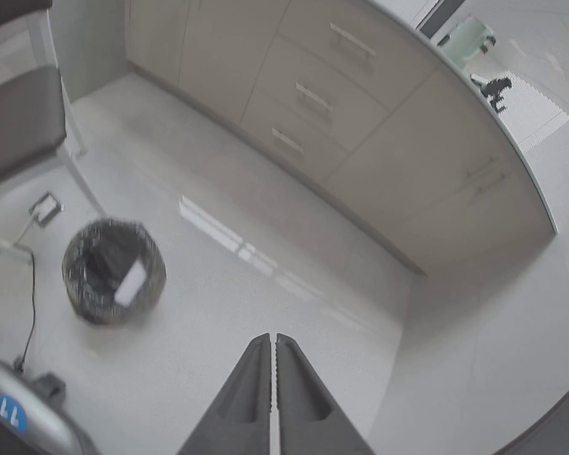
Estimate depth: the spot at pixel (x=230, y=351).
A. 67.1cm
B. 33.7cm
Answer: A. 67.1cm
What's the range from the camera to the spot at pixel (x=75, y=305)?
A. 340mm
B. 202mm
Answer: A. 340mm
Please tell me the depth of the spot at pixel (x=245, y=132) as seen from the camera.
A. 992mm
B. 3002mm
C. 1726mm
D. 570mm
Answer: A. 992mm
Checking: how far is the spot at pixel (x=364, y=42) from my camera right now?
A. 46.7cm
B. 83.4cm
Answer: A. 46.7cm
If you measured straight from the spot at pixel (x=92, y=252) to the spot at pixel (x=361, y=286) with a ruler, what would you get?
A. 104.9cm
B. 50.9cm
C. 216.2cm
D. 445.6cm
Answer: A. 104.9cm
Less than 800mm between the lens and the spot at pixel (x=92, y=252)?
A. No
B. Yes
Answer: B. Yes
